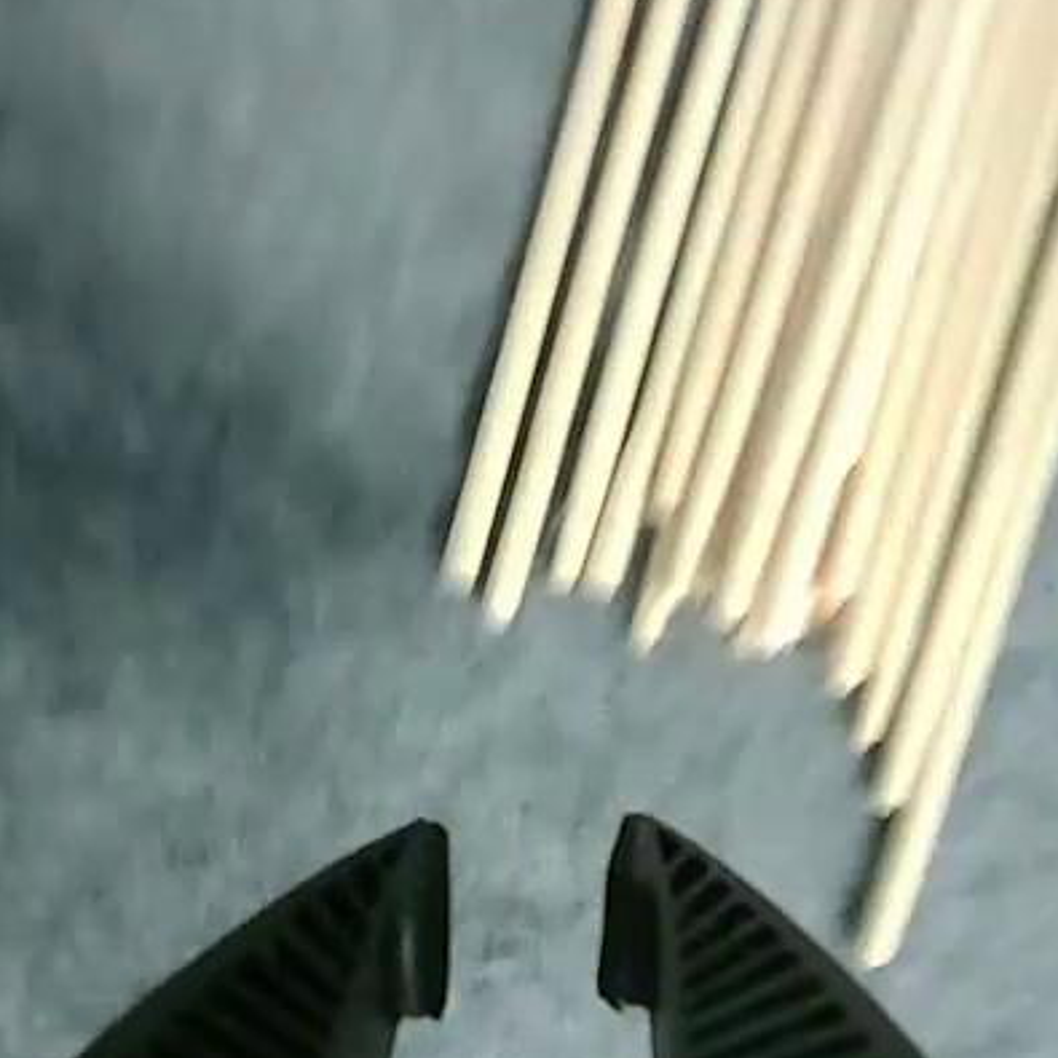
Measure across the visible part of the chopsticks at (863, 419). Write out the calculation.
Actual size ≈ 8.9 cm
Endpoints: (510, 308), (1054, 480)
Size in the image = √((1054 − 510)² + (480 − 308)²) = 571 px
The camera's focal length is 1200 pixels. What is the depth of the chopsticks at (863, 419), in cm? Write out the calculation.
Depth = focal length × actual size / size in the image = 1200 × 8.9 / 571 = 18.7 cm
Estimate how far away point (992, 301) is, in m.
0.19
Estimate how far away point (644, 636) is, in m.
0.18
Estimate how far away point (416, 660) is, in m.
0.18
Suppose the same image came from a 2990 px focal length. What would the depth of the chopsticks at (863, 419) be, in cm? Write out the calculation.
Depth = focal length × actual size / size in the image = 2990 × 8.9 / 571 = 46.6 cm
